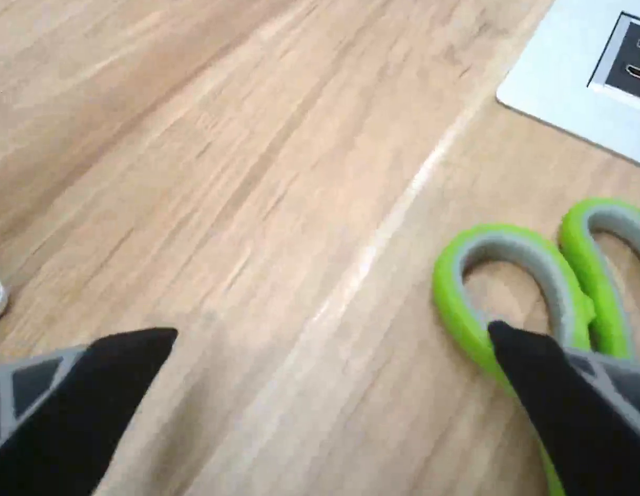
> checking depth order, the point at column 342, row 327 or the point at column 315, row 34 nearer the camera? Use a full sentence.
In this photo, of the point at column 342, row 327 and the point at column 315, row 34, the one closer to the camera is the point at column 342, row 327.
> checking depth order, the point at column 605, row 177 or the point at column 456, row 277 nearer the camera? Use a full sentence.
In this photo, of the point at column 605, row 177 and the point at column 456, row 277, the one closer to the camera is the point at column 456, row 277.
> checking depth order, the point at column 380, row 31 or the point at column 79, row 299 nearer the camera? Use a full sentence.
In this photo, of the point at column 380, row 31 and the point at column 79, row 299, the one closer to the camera is the point at column 79, row 299.
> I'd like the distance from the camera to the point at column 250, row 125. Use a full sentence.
The depth at the point at column 250, row 125 is 19.0 centimetres.
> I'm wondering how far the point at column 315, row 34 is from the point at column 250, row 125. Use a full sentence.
The point at column 250, row 125 and the point at column 315, row 34 are 5.9 centimetres apart.
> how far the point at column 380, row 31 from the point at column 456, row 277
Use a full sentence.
A string stretched from the point at column 380, row 31 to the point at column 456, row 277 would measure 12.9 centimetres.
